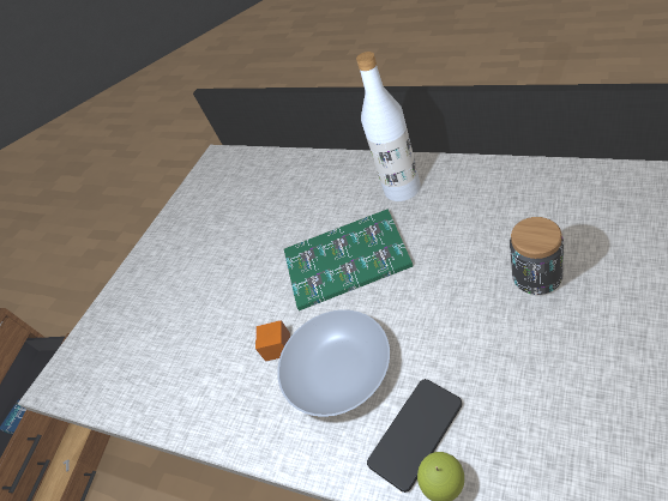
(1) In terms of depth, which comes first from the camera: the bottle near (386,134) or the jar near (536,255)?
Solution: The jar is nearer the lens.
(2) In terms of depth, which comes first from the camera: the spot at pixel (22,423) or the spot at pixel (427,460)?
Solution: The spot at pixel (427,460) is nearer the lens.
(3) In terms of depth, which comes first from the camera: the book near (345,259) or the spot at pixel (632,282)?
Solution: The spot at pixel (632,282) is nearer the lens.
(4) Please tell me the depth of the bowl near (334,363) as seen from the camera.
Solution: It's roughly 86.2 centimetres from the lens.
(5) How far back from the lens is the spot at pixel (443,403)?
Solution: 76.1 centimetres from the camera.
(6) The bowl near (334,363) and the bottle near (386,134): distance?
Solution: Roughly 40.1 centimetres.
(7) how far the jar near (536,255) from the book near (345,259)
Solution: Around 35.5 centimetres.
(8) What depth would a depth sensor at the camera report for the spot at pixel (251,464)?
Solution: Looks like 80.3 centimetres.
